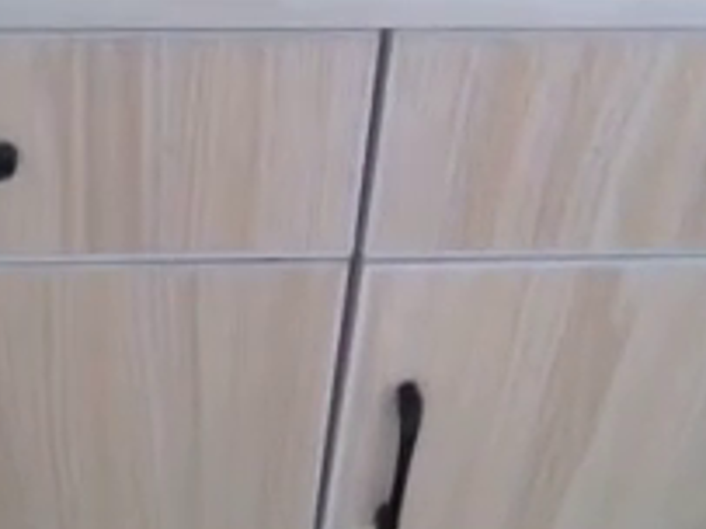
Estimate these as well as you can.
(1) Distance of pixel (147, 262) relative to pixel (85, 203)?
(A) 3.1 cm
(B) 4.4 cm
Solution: (B) 4.4 cm
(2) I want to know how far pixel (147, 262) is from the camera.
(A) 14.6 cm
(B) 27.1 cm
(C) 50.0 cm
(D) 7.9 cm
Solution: (C) 50.0 cm
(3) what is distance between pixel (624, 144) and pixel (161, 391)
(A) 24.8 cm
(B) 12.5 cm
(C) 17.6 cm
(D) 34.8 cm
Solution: (A) 24.8 cm
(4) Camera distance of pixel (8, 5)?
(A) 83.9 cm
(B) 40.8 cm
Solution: (B) 40.8 cm
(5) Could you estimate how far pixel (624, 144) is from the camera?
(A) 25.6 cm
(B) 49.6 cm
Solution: (B) 49.6 cm
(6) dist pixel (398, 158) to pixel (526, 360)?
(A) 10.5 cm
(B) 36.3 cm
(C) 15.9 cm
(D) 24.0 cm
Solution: (C) 15.9 cm
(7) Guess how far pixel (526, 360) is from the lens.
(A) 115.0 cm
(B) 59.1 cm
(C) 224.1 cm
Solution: (B) 59.1 cm
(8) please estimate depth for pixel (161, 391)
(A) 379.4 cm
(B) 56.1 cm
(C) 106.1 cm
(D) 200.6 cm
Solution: (B) 56.1 cm
